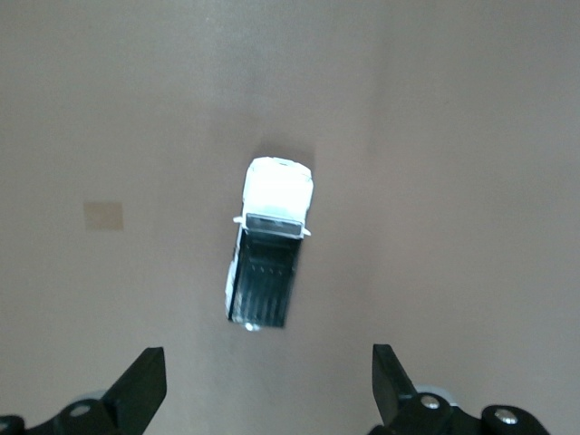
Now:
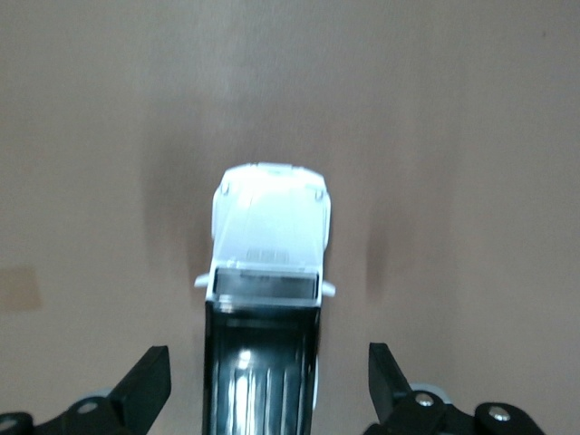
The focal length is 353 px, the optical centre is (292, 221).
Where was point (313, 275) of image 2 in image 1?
[299, 224]
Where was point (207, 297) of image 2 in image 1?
[243, 227]
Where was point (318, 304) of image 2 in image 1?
[301, 237]
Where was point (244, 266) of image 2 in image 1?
[261, 214]
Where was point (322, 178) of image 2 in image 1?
[309, 170]
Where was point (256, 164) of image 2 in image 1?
[272, 157]
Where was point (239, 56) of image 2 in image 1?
[269, 90]
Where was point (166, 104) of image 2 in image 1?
[220, 113]
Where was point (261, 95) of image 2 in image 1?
[279, 116]
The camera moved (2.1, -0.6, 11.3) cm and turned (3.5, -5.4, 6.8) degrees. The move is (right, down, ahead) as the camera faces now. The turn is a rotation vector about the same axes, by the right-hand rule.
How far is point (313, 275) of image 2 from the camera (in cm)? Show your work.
Same point in image 1: (299, 224)
Lens distortion: small
Corrected for the turn = (299, 224) rotated by (-3.5, 5.4, -6.8) degrees = (334, 243)
Shift in y = 243 - 275 = -32 px
Pixels from centre = 243 - 221 = 22 px
Depth = (focal length * move down - pixels from centre * move ahead) / shift = (353 * (-0.6) - 22 * 11.3) / (-32) = (-211.8 - 248.6) / (-32) = -460.4 / (-32) = 14.4 cm
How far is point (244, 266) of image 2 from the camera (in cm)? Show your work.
Same point in image 1: (261, 214)
Lens distortion: small
Corrected for the turn = (261, 214) rotated by (-3.5, 5.4, -6.8) degrees = (295, 237)
Shift in x = 295 - 244 = 51 px
Pixels from centre = 295 - 292 = 3 px
Depth = (focal length * move right - pixels from centre * move ahead) / shift = (353 * 2.1 - 3 * 11.3) / 51 = (741.3 - 33.9) / 51 = 707.4 / 51 = 13.9 cm
